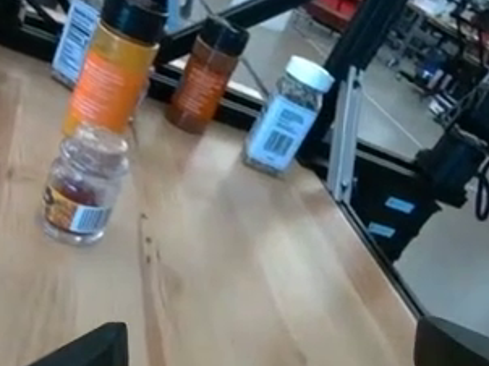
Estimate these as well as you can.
Horizontally in the image, the white-capped jar at (284, 123) is, relative to the orange-filled bottle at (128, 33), to the right.
If the brown jar at (219, 47) were picked up and set down at the orange-filled bottle, it would have traveled across the image to the left.
The brown jar at (219, 47) is the target; the vertical direction the white-capped jar at (284, 123) needs to travel in the image is up.
The vertical direction in the picture that takes the white-capped jar at (284, 123) to the orange-filled bottle is up.
